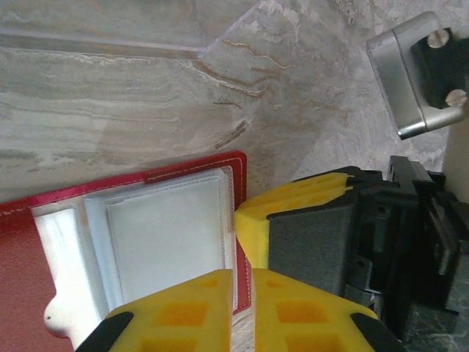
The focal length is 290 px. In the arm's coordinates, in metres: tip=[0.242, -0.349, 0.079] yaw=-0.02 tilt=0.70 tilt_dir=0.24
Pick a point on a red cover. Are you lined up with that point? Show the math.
Red cover: at (26, 287)
Going straight down, the gripper lands at: (168, 226)
Gap right in the image ≈ -0.057 m
Gap up in the image ≈ -0.013 m
Image right, in the arm's axes = (cos(yaw), sin(yaw)) = (cos(-0.02), sin(-0.02)) = (1.000, -0.020)
Image up, in the arm's axes = (-sin(yaw), cos(yaw)) = (0.020, 1.000)
Move = gap right × image right + gap up × image up = -0.057 × (1.000, -0.020) + (-0.013) × (0.020, 1.000) = (-0.057, -0.012) m
New position = tip + move = (0.242, -0.349) + (-0.057, -0.012) = (0.185, -0.361) m
Length of the move = √((-0.057)² + (-0.012)²) = 0.058 m
Lined up (within 0.02 m)? 0.058 ≥ 0.02, so no
